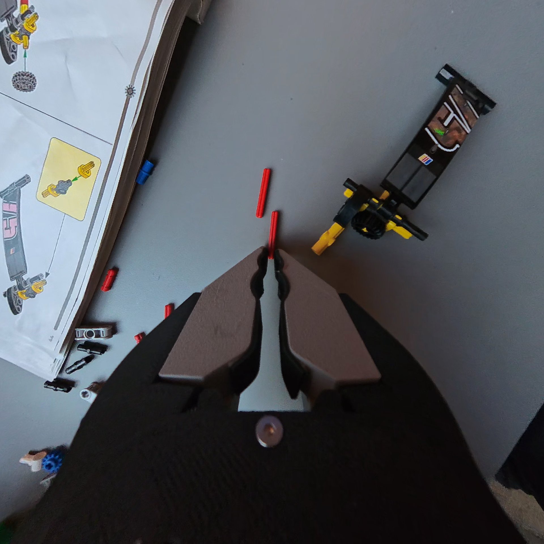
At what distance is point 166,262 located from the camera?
154 millimetres

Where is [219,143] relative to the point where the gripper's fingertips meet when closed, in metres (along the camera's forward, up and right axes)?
(-0.004, 0.069, -0.034)

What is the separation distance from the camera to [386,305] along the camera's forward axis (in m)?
0.158

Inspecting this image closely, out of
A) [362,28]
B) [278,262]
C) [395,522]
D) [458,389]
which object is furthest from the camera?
[458,389]

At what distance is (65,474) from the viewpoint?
0.047 m

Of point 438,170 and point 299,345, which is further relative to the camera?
point 438,170

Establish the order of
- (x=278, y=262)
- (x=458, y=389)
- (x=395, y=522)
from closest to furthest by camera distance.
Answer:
(x=395, y=522)
(x=278, y=262)
(x=458, y=389)

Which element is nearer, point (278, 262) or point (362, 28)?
point (278, 262)

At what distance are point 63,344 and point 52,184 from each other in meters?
0.102

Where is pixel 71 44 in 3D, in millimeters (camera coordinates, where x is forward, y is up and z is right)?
(126, 126, -111)

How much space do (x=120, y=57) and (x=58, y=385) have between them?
0.206 metres

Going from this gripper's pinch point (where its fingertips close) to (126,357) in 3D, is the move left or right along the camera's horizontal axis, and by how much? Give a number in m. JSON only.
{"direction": "left", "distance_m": 0.044}

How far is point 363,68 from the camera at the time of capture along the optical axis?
14.5cm

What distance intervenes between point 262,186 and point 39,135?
5.27 inches

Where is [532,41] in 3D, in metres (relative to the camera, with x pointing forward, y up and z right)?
(0.144, 0.146, 0.165)

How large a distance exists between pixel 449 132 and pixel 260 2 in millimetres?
139

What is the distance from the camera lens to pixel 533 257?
156 mm

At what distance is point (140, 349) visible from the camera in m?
0.072

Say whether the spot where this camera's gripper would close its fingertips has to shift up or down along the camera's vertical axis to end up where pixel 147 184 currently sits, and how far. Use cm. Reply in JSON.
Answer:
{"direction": "up", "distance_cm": 4.3}

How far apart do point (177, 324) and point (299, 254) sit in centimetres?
9.5

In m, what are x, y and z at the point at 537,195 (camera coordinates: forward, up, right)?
(0.152, 0.051, 0.177)

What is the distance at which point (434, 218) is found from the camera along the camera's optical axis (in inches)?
6.04

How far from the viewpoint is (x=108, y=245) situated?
152mm

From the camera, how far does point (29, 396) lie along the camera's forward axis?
160 mm

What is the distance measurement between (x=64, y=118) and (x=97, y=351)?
0.473 ft

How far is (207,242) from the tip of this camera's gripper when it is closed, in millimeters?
43
